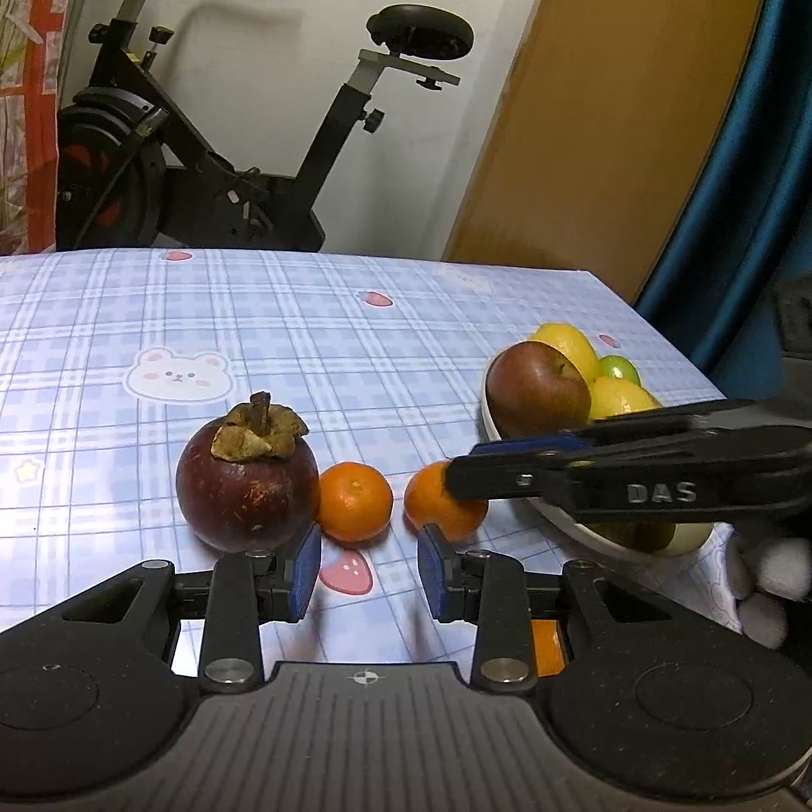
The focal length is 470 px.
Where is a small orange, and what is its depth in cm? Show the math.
Location: (356, 495)
Opposite edges: (354, 542), (357, 462)
Span in pixels = √((357 − 354)² + (542 − 462)²) = 80 px
True span ≈ 3.5 cm
Depth = focal length × true span / span in pixels = 470 × 3.5 / 80 = 20.6 cm
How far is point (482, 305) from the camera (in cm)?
43.0
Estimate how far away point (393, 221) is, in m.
1.243
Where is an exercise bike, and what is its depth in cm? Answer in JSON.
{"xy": [120, 195], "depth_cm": 91.5}
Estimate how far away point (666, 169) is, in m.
0.505
